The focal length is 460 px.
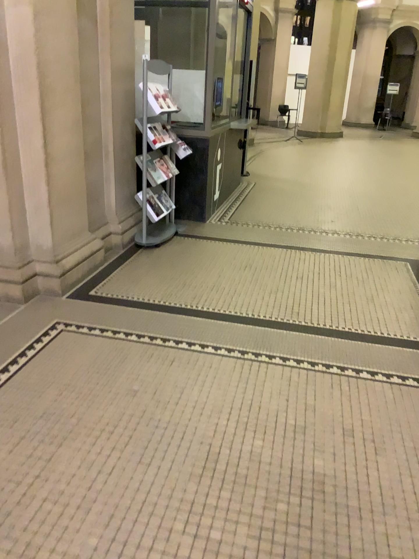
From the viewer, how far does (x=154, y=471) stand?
185 cm

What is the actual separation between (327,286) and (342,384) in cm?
136

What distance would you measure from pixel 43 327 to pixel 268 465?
165 cm

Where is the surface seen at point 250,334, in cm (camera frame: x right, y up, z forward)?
(27, -38, 293)

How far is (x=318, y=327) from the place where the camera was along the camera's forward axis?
3029mm

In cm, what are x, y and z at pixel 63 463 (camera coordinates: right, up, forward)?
(-59, -76, 187)

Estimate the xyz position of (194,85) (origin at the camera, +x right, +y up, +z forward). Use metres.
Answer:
(-0.15, 2.01, 4.95)

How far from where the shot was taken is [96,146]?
377 cm

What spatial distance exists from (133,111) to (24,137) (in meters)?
1.57

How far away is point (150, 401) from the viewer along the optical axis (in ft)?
7.42

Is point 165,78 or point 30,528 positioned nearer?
point 30,528

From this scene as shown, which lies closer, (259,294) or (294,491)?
(294,491)

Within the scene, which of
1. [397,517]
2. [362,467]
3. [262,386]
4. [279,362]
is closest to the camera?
[397,517]

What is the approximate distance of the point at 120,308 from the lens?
3166 mm

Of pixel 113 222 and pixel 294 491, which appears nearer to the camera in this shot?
pixel 294 491

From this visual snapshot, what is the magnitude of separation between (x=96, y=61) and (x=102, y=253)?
1.53m

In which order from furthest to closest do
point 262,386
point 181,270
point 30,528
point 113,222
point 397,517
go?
1. point 113,222
2. point 181,270
3. point 262,386
4. point 397,517
5. point 30,528

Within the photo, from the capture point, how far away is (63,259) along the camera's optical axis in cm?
337

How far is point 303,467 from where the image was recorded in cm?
190

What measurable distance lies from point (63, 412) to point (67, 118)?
206cm

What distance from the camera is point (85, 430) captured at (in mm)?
2051

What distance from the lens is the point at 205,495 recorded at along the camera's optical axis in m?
1.75

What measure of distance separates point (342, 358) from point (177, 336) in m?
1.00
